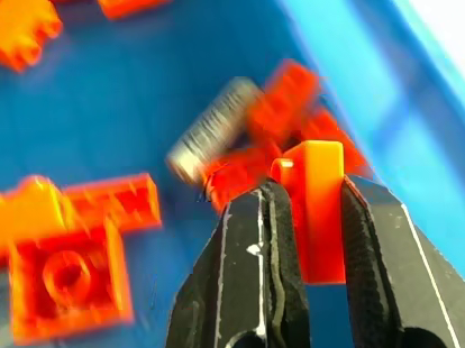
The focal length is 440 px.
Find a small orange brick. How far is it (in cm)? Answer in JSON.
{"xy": [319, 204], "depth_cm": 9.4}
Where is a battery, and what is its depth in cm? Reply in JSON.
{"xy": [210, 127], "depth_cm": 17.2}
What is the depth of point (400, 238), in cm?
6.9
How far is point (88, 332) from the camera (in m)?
0.15
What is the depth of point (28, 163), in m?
0.17
